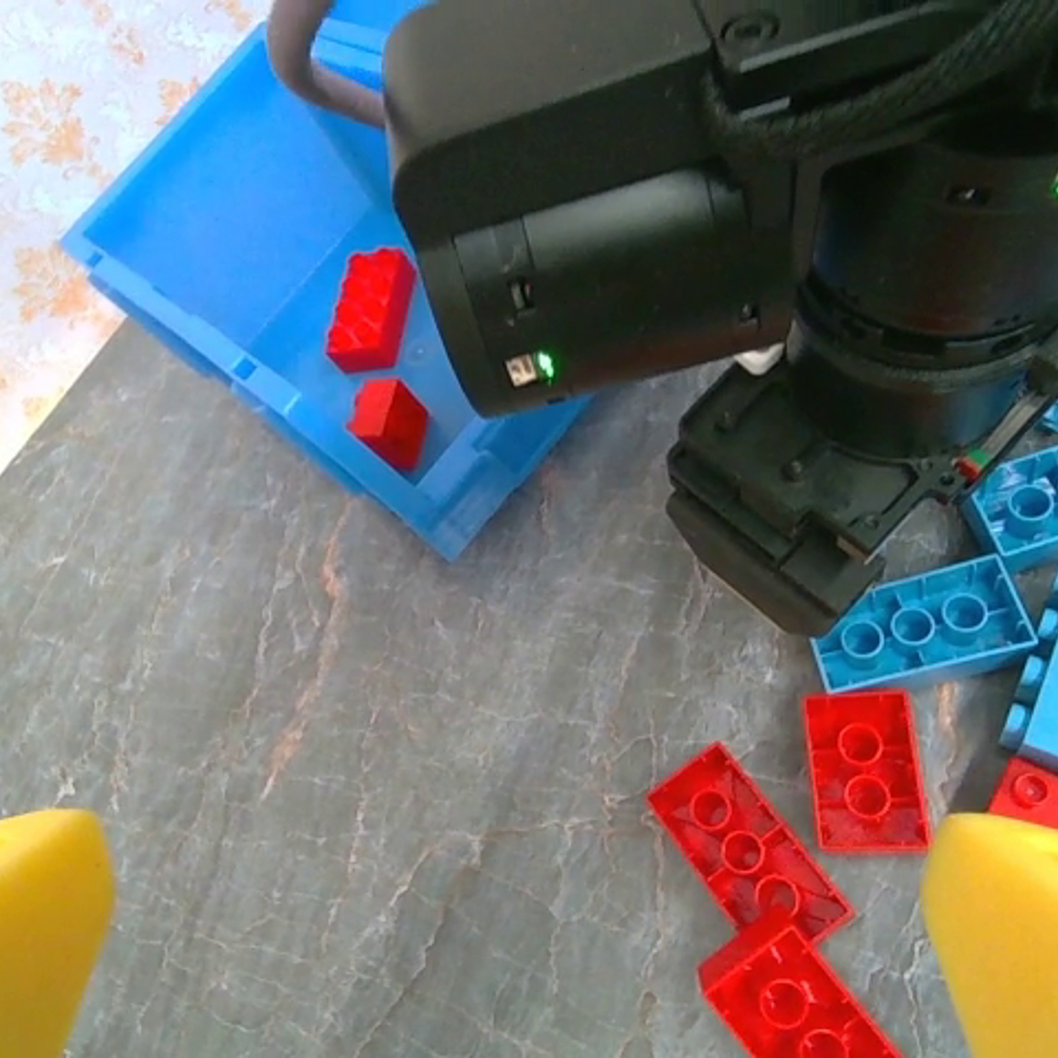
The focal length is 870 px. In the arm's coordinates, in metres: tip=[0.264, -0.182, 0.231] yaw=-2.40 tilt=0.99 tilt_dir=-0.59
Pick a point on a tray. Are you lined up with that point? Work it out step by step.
Tray: at (206, 210)
Going straight down, the gripper lands at: (746, 939)
Error right in the picture: about -0.219 m
Error up in the picture: about 0.344 m
Picture right, in the arm's axes = (cos(yaw), sin(yaw)) = (cos(-2.40), sin(-2.40)) = (-0.737, -0.675)
Picture up, in the arm's axes = (-sin(yaw), cos(yaw)) = (0.675, -0.737)
Move = error right * picture right + error up * picture up = -0.219 * (-0.737, -0.675) + 0.344 * (0.675, -0.737) = (0.394, -0.106) m
New position = tip + move = (0.264, -0.182) + (0.394, -0.106) = (0.658, -0.288) m
Length of the move = sqrt(0.394^2 + (-0.106)^2) = 0.408 m
Lined up (within 0.02 m)? 0.408 >= 0.02, so no
